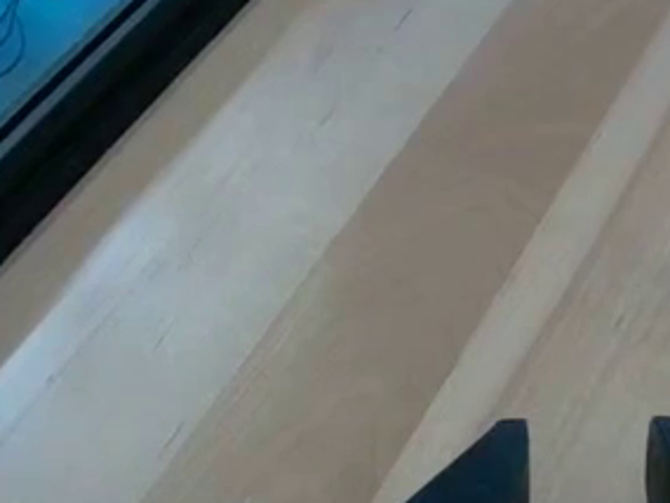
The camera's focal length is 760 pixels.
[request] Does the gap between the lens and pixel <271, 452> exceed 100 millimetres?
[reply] Yes.
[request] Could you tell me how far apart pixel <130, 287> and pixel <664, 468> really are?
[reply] Close to 156 millimetres.
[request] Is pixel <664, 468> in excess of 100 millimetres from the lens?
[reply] No.
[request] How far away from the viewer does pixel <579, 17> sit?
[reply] 207 millimetres.
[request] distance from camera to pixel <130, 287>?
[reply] The camera is 210 millimetres from pixel <130, 287>.
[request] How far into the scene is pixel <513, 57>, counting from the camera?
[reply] Its depth is about 208 millimetres.
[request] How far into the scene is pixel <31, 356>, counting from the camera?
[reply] Estimated at 208 millimetres.
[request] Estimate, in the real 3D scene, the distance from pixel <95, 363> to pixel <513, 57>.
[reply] That's roughly 133 millimetres.
